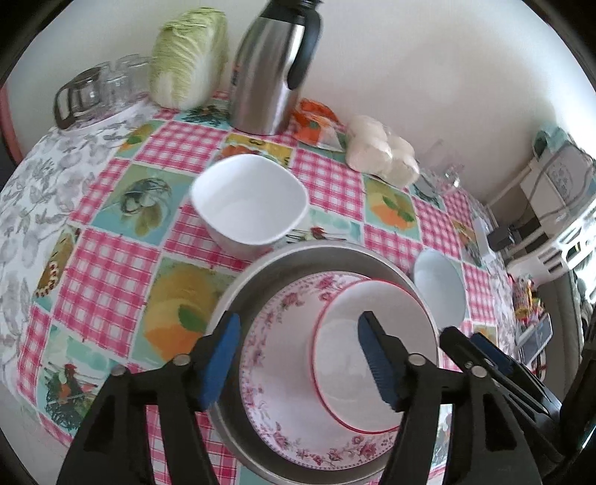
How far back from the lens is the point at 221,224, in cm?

26.0

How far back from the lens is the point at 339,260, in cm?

21.7

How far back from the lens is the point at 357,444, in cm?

15.2

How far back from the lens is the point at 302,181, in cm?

33.3

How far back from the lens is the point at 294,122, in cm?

40.9

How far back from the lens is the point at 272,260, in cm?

19.2

